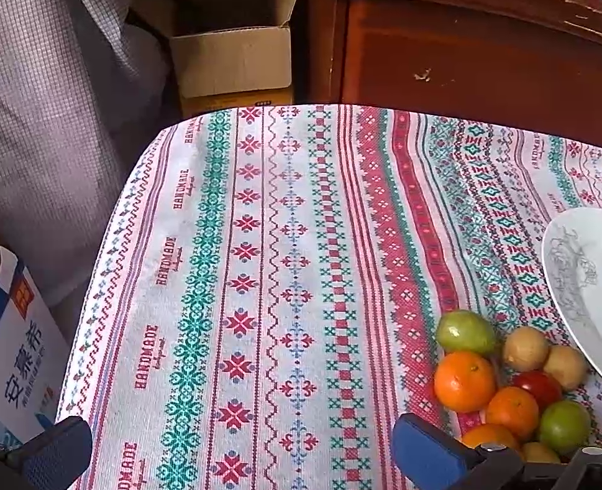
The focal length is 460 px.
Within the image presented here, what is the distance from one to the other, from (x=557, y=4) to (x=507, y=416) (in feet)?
1.03

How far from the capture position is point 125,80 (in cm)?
41.9

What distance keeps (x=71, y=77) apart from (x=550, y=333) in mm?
432

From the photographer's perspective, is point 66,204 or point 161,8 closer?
point 66,204

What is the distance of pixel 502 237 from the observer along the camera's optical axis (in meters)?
0.32

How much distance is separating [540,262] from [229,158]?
0.25m

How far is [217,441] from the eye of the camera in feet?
0.67

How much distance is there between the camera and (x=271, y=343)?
0.821 ft

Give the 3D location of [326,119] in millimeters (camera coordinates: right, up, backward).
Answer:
(22, 104, -375)

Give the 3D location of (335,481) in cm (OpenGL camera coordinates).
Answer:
(1.8, -10.8, -19.4)

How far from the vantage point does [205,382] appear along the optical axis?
227mm

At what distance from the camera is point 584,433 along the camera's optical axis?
19.7 centimetres

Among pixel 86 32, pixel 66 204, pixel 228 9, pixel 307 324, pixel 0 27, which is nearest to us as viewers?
pixel 307 324

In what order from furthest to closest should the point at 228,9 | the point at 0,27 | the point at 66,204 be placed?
the point at 228,9 > the point at 66,204 > the point at 0,27

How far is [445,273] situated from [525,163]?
18.5 centimetres

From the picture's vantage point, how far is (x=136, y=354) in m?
0.23

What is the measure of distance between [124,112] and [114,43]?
0.260 ft

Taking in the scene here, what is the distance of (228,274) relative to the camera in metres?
0.28

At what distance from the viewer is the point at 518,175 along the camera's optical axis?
38.2cm

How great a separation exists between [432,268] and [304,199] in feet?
0.35

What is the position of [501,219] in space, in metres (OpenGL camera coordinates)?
(0.156, 0.023, -0.335)

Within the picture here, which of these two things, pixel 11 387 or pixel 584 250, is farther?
pixel 11 387

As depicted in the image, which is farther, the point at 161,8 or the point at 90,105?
the point at 161,8
